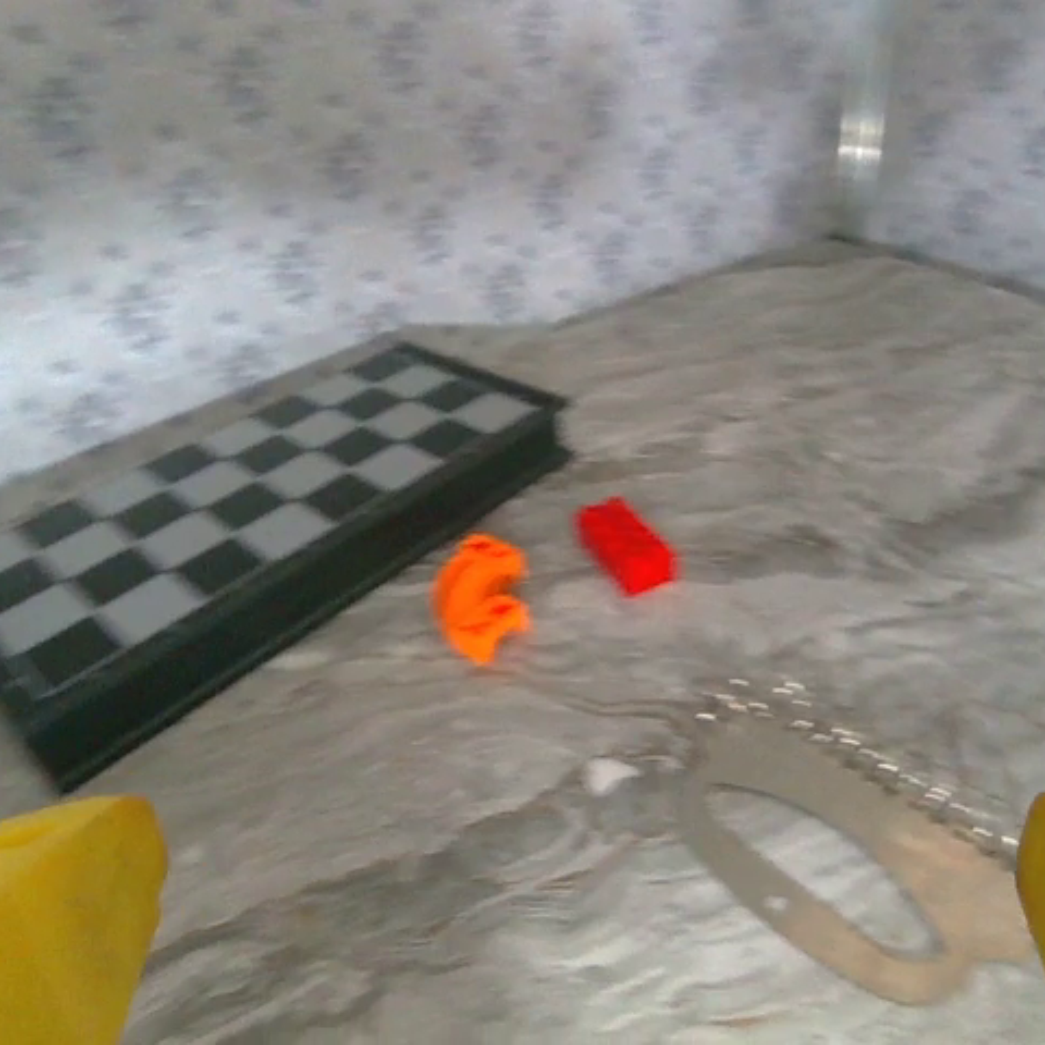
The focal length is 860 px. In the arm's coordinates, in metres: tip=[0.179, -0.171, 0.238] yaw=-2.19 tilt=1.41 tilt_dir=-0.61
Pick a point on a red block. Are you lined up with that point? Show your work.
Red block: at (623, 545)
Going straight down, the gripper lands: below the image
Error right in the image ≈ 0.007 m
Error up in the image ≈ 0.323 m
Image right, in the arm's axes = (cos(yaw), sin(yaw)) = (cos(-2.19), sin(-2.19)) = (-0.580, -0.814)
Image up, in the arm's axes = (-sin(yaw), cos(yaw)) = (0.814, -0.580)
Move = error right · image right + error up · image up = 0.007 · (-0.580, -0.814) + 0.323 · (0.814, -0.580) = (0.259, -0.193) m
New position = tip + move = (0.179, -0.171) + (0.259, -0.193) = (0.438, -0.364) m
Length of the move = √(0.259² + (-0.193)²) = 0.323 m
Lined up (within 0.02 m)? 0.323 ≥ 0.02, so no
